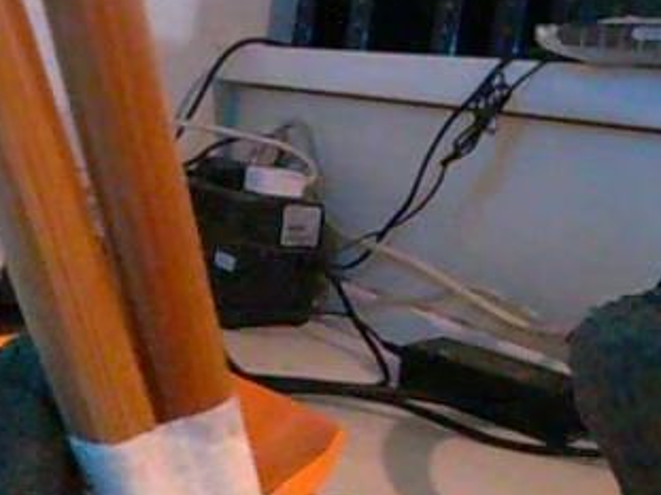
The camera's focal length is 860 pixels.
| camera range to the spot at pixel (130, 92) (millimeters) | 70 |
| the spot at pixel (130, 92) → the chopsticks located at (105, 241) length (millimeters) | 13 |
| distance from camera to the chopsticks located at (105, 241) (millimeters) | 71 |
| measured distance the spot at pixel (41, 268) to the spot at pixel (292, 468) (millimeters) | 252 |
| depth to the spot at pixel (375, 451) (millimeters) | 471 |
